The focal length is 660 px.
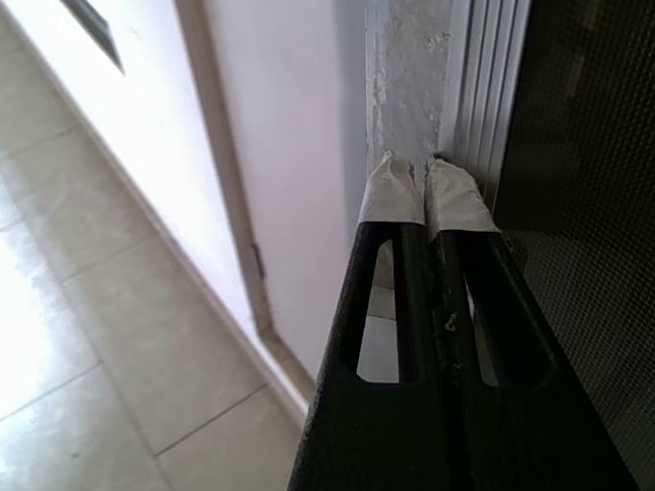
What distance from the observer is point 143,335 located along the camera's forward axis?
1676mm

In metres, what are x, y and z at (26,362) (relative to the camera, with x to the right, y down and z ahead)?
(-0.731, 0.283, 1.652)

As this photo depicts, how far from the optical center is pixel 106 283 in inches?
69.73

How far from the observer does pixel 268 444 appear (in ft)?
4.88

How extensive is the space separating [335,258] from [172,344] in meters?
0.96

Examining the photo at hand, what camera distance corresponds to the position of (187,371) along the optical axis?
5.280 ft

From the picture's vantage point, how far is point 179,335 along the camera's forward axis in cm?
166.7

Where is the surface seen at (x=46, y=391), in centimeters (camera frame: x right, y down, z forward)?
(-66.3, 34.4, 160.4)

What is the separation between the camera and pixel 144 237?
1.84 metres

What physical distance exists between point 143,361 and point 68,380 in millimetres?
179

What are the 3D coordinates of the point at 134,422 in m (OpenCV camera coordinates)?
(-0.439, 0.402, 1.545)

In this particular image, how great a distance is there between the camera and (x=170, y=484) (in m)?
1.45

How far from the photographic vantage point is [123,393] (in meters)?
1.59

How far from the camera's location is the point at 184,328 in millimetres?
1676
